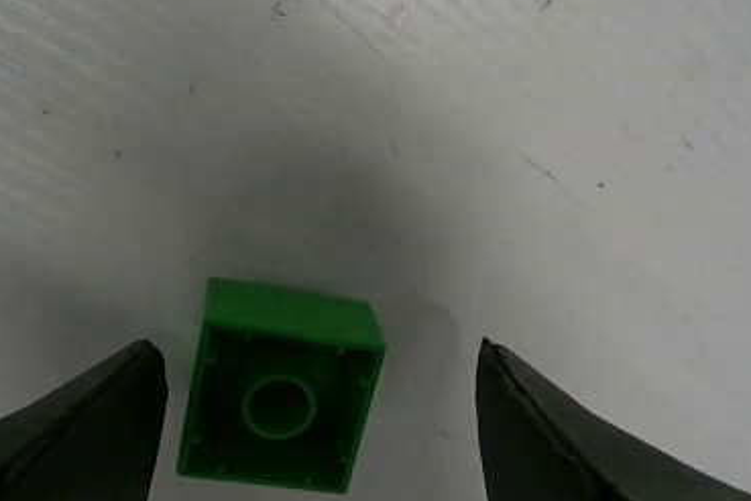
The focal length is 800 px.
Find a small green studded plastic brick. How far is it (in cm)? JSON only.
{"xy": [285, 371], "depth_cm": 13.9}
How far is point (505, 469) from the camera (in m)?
0.125
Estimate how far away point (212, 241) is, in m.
0.151
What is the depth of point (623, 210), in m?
0.161
